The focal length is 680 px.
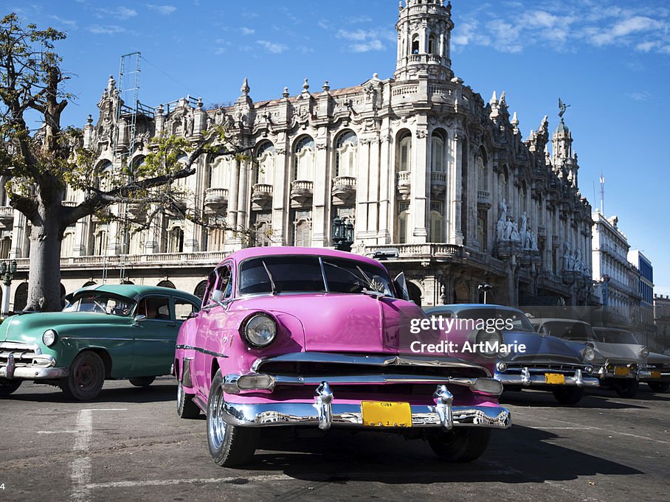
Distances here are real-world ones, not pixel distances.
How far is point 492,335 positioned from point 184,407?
3819 mm

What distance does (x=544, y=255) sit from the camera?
2223 inches

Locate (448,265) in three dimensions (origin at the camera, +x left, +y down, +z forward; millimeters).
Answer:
(-6163, 762, 36842)

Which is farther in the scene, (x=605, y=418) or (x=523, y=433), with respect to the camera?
(x=605, y=418)

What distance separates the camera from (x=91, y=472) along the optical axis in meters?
5.08

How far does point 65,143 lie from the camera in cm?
1953

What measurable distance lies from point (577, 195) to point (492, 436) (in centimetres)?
6493

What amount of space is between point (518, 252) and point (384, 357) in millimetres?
40048

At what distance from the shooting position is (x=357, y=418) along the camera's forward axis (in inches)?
186

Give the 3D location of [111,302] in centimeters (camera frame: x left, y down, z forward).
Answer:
(357, 82, 1072)

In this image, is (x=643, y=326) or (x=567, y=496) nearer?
(x=567, y=496)

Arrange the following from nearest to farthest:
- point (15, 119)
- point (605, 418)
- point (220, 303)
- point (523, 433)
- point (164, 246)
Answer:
point (220, 303), point (523, 433), point (605, 418), point (15, 119), point (164, 246)

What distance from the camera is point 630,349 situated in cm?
1481

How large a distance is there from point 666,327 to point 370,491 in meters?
33.3

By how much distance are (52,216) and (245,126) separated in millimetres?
27592

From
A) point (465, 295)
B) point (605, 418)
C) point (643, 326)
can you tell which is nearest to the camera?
point (605, 418)

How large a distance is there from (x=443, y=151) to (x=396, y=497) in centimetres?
3650

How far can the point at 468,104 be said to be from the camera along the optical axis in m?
40.7

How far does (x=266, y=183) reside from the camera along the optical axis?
44.5m

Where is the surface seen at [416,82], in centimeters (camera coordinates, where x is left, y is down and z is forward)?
(-470, -975, 3904)

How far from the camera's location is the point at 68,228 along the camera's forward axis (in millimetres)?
51060

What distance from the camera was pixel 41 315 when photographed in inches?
385
